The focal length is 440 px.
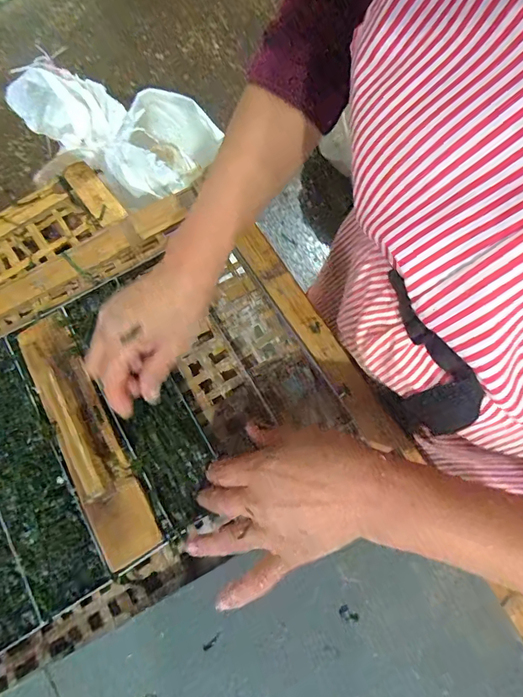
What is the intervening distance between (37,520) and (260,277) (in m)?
0.301

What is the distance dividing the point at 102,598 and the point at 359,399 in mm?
281

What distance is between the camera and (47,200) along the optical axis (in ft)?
1.675

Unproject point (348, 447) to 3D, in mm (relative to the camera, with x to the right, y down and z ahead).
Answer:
(60, 65, 330)

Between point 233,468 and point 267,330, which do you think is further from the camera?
point 267,330

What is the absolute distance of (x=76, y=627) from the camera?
0.395 meters

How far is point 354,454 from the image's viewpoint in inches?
12.85

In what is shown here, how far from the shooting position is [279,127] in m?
0.331

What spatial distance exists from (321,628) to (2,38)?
2.424m

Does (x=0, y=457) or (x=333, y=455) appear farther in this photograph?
(x=0, y=457)

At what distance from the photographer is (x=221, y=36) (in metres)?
1.803

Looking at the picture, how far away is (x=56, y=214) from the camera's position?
0.515 meters

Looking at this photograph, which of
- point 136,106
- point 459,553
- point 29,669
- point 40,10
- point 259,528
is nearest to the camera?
point 459,553

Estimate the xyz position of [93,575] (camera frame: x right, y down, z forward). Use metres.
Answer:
(-0.141, 0.183, 0.390)

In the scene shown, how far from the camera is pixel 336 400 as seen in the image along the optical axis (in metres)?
0.440

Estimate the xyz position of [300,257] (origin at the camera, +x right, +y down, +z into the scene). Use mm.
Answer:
(127, -316, 1471)

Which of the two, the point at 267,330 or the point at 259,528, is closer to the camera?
the point at 259,528

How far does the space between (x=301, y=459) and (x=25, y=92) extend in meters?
0.582

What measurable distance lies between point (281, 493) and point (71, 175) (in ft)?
1.465

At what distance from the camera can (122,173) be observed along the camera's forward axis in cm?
57.4

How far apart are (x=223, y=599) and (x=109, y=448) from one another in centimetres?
15.0

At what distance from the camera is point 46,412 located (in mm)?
410

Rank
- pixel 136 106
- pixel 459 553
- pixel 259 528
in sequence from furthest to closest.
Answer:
pixel 136 106, pixel 259 528, pixel 459 553
